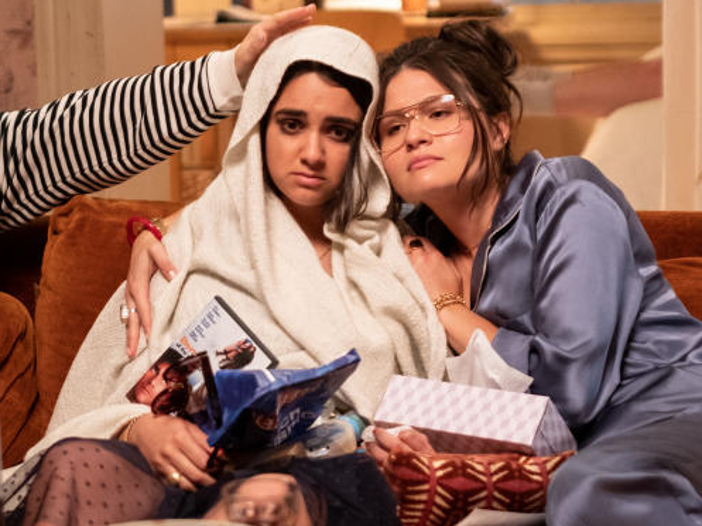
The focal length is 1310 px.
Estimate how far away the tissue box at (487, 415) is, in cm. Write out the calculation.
Endpoints: (374, 415), (574, 442)
Physical span ≈ 30.0 cm
Span in pixels = √((574 − 374)² + (442 − 415)²) = 202 px
Depth = focal length × physical span / span in pixels = 1310 × 30.0 / 202 = 194.6 cm
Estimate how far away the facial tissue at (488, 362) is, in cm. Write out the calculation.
Endpoints: (470, 337), (528, 392)
Physical span ≈ 12.2 cm
Span in pixels = √((528 − 470)² + (392 − 337)²) = 80 px
Depth = focal length × physical span / span in pixels = 1310 × 12.2 / 80 = 199.8 cm
